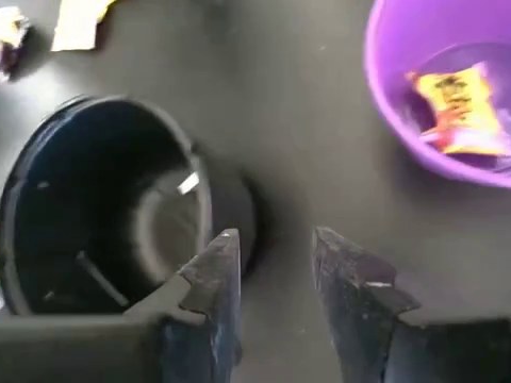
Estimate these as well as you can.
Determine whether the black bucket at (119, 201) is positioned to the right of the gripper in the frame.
no
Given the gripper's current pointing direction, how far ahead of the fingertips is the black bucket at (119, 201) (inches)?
8.7
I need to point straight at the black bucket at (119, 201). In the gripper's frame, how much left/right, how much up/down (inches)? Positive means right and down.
-5.1, 3.0
